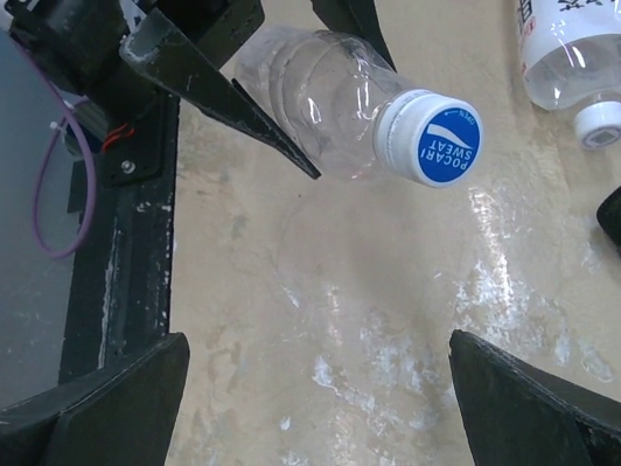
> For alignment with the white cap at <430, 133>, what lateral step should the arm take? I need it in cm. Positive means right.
3.7
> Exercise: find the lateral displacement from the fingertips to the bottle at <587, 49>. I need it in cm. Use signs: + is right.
17.8
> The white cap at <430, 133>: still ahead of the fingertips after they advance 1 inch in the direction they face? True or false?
true
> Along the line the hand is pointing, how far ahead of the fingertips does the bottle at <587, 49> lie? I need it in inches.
9.2
